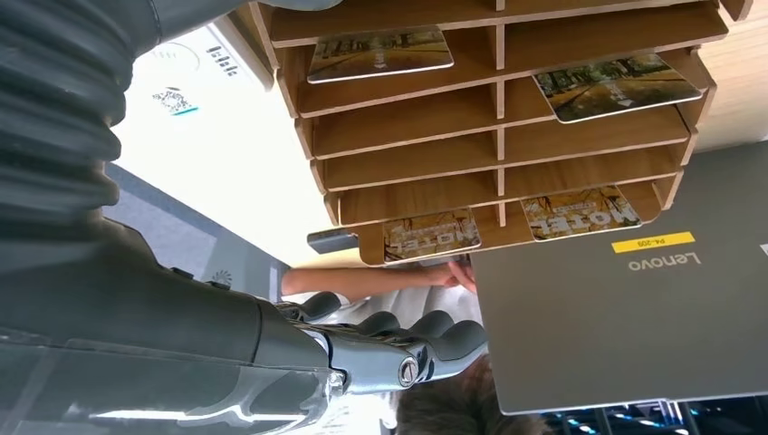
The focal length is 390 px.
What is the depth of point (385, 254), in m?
0.222
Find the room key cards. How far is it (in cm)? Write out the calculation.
Pixel: (380, 53)
Opposite edges: (311, 60), (447, 44)
Apparent size = √((447 - 311)² + (60 - 44)²) = 137 px
True size ≈ 5.4 cm
Depth = focal length × true size / apparent size = 390 × 5.4 / 137 = 15.4 cm
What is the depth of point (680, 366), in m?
0.311
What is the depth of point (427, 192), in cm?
24.1
